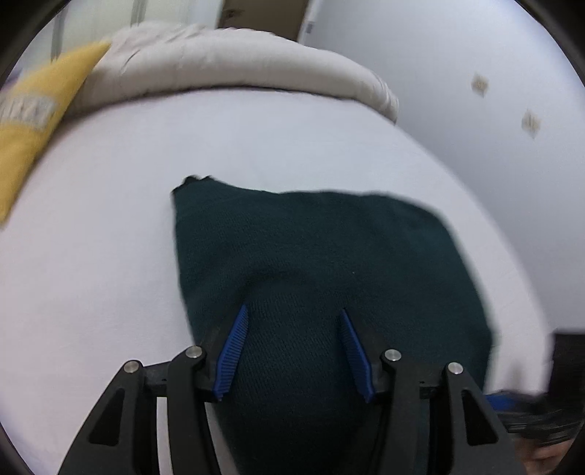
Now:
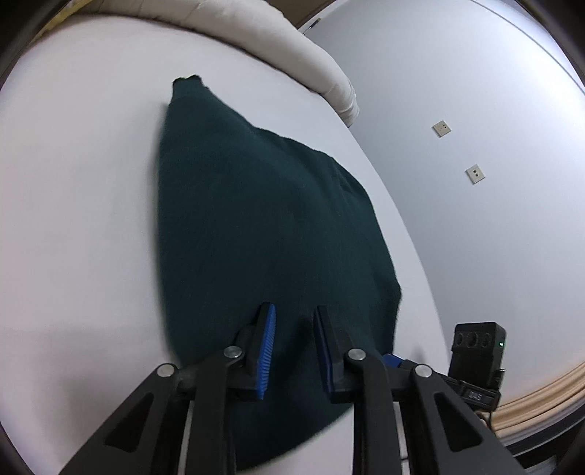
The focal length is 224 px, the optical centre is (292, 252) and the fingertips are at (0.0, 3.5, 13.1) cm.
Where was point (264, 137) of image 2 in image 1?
[295, 204]
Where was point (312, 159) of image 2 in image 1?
[362, 208]
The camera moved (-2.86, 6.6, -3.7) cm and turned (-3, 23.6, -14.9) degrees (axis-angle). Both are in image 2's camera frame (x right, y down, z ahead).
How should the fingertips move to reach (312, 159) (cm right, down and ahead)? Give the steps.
In image 1: (362, 208)
Lens distortion: too large to triangulate
Depth by eye ≈ 23.0 cm
Right of the camera ≈ 2.1 cm
Down from the camera ≈ -10.2 cm
From the fingertips = (right, down, depth) - fingertips = (2.1, -10.2, 23.0) - (0.0, 3.5, 13.1) = (2.1, -13.7, 9.9) cm
Between the fingers? no
